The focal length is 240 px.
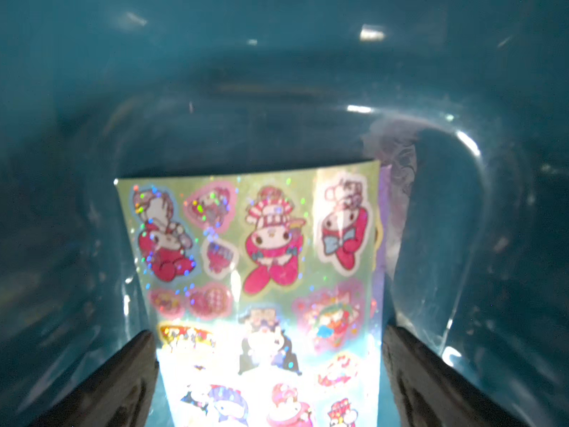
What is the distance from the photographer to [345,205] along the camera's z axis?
7.8cm

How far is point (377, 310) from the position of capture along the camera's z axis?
0.303 feet

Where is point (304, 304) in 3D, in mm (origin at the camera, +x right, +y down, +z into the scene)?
(7, 30, 86)

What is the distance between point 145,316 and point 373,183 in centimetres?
9.5

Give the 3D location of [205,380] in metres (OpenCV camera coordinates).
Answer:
(-0.032, 0.062, 0.096)

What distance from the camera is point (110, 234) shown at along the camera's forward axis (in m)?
0.08

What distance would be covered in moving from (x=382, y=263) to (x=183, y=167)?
0.07 meters

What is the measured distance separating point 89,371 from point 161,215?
0.197 ft

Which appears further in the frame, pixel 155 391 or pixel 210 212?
pixel 155 391

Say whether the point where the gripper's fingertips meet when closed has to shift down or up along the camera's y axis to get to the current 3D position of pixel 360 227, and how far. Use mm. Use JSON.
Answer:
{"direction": "up", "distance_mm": 43}

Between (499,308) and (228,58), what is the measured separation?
0.372 ft

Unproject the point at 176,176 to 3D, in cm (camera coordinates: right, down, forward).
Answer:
(-3.5, -1.1, 7.6)

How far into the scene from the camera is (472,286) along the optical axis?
90mm

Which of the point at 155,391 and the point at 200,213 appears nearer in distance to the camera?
the point at 200,213

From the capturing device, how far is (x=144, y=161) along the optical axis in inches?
2.92

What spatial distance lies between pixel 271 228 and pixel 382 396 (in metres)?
0.09

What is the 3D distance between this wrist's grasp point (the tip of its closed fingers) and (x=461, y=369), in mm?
73

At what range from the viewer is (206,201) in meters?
0.07

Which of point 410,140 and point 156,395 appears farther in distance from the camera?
point 156,395

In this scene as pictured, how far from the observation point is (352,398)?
0.10 metres

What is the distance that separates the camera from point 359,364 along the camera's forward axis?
9.7 centimetres

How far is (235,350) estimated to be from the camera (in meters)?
0.09

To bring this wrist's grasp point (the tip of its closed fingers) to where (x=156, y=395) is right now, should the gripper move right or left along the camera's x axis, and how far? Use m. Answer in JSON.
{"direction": "left", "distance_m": 0.050}

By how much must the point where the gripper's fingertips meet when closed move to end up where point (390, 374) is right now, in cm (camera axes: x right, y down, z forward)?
(4.7, 1.3, 0.4)

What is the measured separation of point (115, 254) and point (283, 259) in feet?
0.20
